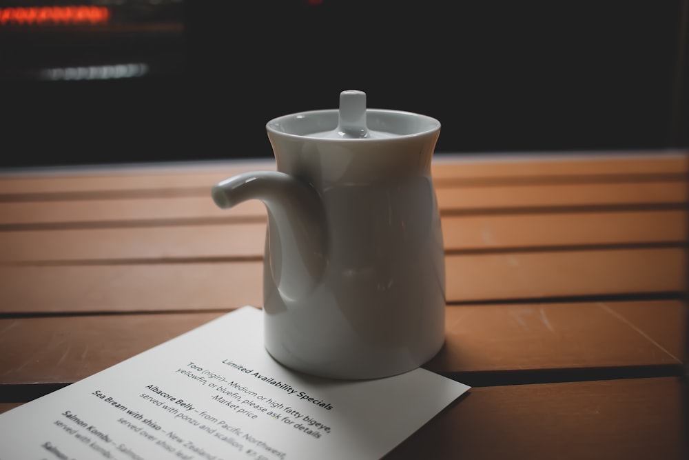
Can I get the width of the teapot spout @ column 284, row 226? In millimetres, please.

~20 mm

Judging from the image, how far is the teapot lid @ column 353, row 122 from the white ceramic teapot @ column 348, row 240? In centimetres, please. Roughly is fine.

~4 cm

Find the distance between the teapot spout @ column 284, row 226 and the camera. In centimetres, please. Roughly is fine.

~30 cm

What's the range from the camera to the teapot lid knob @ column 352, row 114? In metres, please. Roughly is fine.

~0.31 m

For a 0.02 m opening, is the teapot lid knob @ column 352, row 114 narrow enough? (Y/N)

Y

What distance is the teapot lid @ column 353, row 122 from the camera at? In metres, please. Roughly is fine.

~0.31 m

